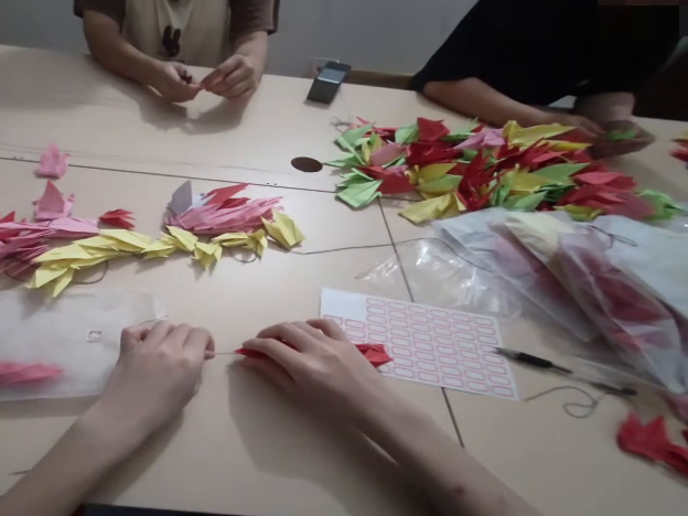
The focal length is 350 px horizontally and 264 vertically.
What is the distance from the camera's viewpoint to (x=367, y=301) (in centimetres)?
45.1

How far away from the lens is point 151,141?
20.64 inches

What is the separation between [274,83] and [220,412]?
88.8 cm

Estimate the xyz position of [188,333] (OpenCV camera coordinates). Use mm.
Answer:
(-126, 86, 270)

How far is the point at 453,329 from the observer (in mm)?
471

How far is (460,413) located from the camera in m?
0.394

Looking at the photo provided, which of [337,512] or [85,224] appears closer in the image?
[337,512]

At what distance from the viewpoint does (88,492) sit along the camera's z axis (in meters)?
0.176

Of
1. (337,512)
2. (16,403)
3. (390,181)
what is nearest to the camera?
(16,403)

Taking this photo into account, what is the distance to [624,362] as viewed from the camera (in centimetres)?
52.3

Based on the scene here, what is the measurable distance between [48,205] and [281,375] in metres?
0.379

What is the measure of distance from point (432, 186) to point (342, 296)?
30.8cm

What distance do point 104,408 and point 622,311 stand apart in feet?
1.808

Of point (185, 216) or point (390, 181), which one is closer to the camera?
point (185, 216)

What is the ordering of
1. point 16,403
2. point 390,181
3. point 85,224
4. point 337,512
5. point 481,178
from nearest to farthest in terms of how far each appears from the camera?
point 16,403, point 337,512, point 85,224, point 390,181, point 481,178

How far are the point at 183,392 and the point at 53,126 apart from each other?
0.603 meters

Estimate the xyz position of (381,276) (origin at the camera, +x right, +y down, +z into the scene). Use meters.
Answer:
(0.040, 0.031, 0.491)

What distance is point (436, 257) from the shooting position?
0.553m

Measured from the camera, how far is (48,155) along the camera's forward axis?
0.387 metres

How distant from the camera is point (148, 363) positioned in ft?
0.768

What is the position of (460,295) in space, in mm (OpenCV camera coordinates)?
(128, 63, 514)

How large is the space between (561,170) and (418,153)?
21.3 cm

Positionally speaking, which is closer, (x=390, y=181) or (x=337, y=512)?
(x=337, y=512)
